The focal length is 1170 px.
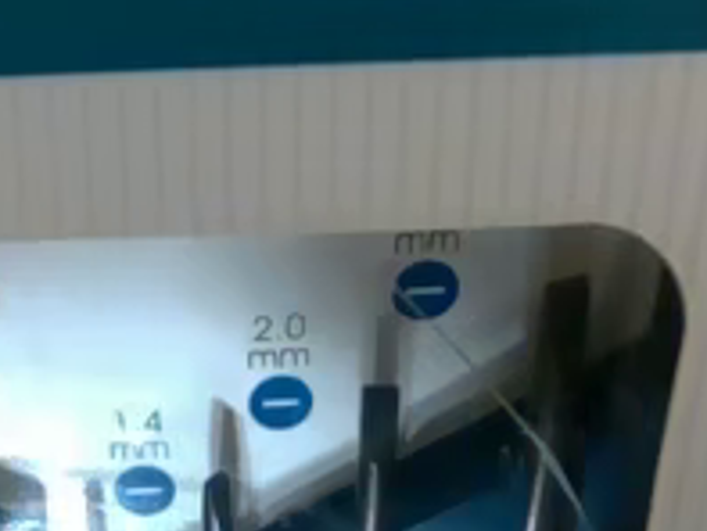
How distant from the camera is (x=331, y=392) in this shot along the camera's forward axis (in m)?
0.072

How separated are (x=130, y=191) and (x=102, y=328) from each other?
0.018 metres

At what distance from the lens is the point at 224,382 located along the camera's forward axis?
70 millimetres

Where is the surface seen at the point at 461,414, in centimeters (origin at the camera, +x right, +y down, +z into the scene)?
(0.6, 0.9, 7.3)

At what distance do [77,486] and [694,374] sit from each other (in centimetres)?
3.6

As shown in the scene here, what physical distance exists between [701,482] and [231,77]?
3.2 cm

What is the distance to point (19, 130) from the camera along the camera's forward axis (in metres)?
0.050

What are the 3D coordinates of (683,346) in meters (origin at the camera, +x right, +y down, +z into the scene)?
(0.016, 0.004, 0.059)

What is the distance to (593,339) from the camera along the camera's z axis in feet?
0.225

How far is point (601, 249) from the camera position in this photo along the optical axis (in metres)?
0.066

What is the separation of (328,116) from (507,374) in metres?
0.027

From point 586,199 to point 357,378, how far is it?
2.2 cm

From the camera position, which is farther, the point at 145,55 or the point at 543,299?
the point at 543,299

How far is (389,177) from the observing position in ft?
0.174

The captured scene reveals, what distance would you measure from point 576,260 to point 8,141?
0.034m

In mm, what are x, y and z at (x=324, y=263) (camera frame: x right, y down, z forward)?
(-2, 0, 69)

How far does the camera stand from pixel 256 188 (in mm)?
52

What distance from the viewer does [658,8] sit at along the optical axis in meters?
0.052

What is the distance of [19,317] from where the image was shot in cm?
6.7
